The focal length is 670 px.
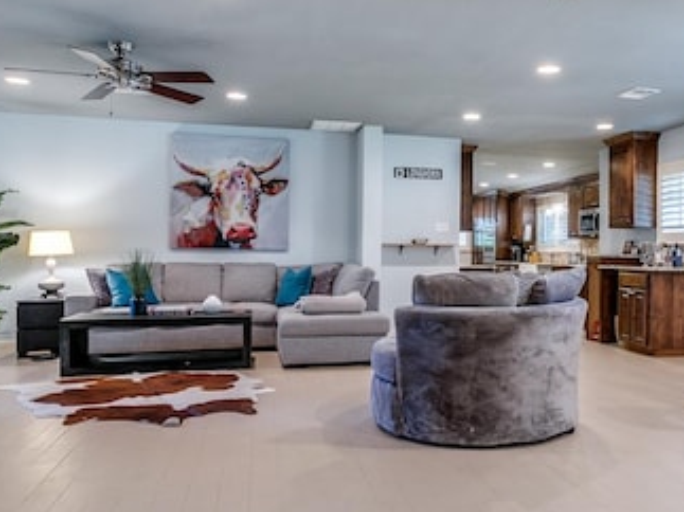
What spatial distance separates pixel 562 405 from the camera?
370 cm

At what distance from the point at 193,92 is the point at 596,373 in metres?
4.50

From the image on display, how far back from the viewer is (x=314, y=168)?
8.41 meters

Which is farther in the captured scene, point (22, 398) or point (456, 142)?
point (456, 142)

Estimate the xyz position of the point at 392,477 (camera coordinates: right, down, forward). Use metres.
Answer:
(0.26, 1.06, 3.20)

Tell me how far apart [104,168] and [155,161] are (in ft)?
1.78

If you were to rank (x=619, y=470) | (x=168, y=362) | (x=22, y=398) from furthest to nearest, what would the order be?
(x=168, y=362)
(x=22, y=398)
(x=619, y=470)

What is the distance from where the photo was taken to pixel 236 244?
8.20 meters

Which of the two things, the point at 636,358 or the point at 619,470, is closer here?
the point at 619,470

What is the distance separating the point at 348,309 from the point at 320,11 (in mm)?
2881

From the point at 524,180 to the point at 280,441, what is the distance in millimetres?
10328

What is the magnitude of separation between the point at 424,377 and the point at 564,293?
991mm

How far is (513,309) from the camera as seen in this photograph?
3.61 m

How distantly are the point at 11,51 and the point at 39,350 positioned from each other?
3.04 metres

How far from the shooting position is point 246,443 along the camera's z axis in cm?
385

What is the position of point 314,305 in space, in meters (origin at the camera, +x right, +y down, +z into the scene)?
(-0.22, 0.45, 6.15)

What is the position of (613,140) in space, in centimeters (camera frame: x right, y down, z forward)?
(334, -142, 776)

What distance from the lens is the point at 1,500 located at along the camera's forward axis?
10.3ft

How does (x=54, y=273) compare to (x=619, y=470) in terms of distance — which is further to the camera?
(x=54, y=273)

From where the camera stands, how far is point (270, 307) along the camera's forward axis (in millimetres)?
7234

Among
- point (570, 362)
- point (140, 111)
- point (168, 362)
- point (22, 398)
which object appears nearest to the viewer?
point (570, 362)

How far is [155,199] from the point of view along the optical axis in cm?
811

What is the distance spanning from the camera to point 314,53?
5.01 metres
